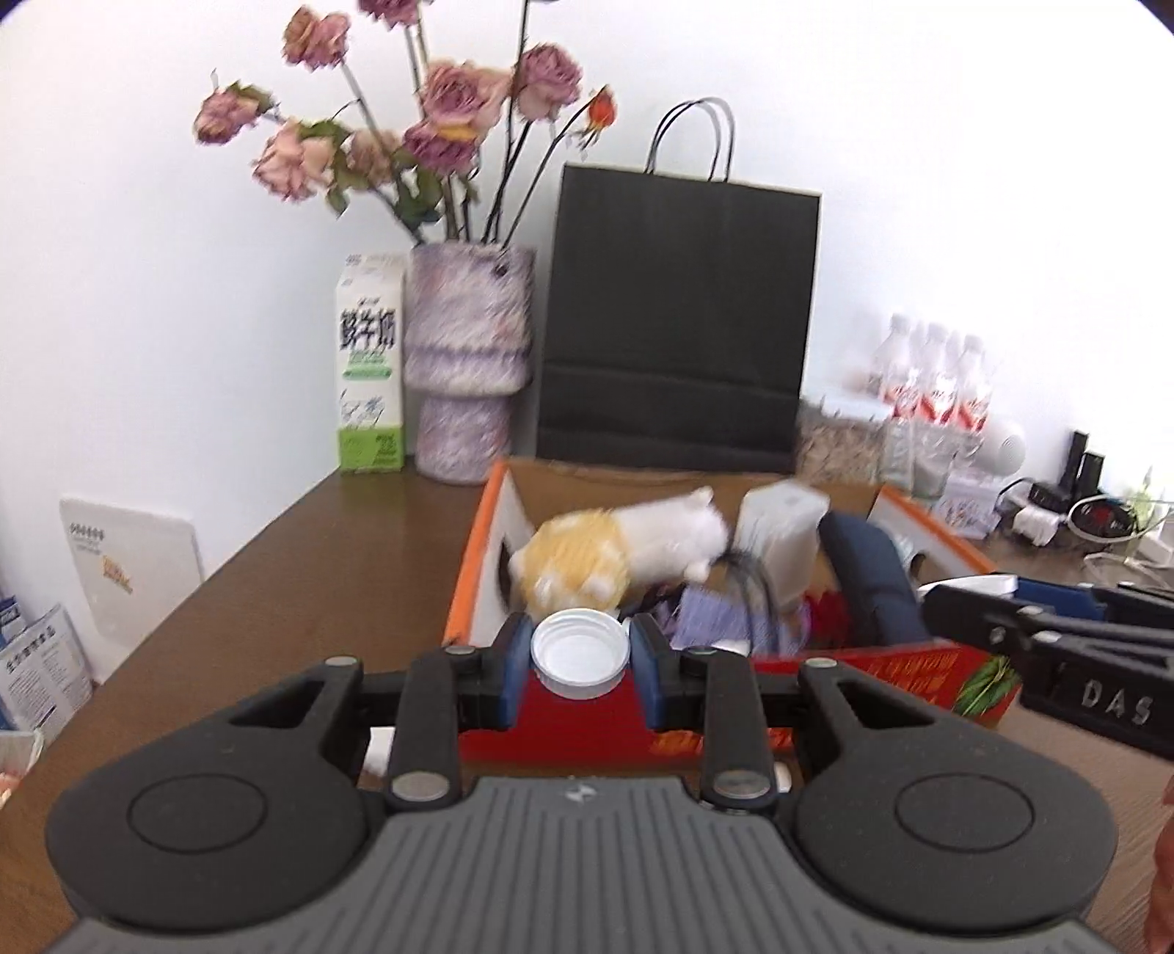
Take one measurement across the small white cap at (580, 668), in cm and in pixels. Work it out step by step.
True size ≈ 2.4 cm
Edges: (580, 609), (580, 700)
Size in the image = 700 - 609 = 91 px
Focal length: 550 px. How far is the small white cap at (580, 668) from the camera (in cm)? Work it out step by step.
Distance from the camera = focal length × true size / size in the image = 550 × 2.4 / 91 = 14.5 cm
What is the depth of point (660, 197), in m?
0.462
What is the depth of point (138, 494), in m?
0.712
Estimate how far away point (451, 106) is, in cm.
34.1
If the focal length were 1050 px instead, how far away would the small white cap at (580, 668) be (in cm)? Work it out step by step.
Distance from the camera = focal length × true size / size in the image = 1050 × 2.4 / 91 = 27.7 cm
